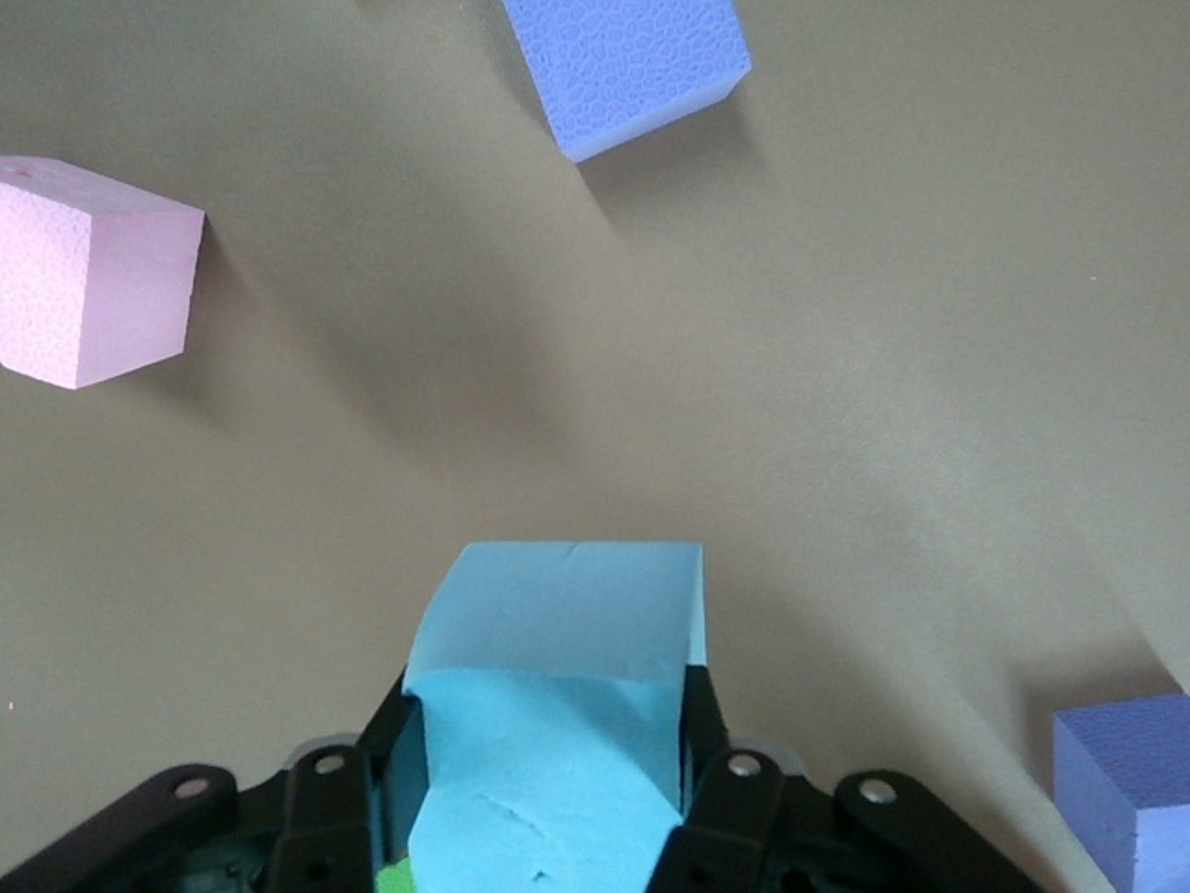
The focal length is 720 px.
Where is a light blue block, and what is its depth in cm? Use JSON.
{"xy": [551, 655], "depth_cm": 13.4}
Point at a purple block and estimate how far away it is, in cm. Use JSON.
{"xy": [97, 252], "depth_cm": 23.0}
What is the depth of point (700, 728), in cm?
13.0
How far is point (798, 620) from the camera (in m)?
0.330
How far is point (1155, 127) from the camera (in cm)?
25.9
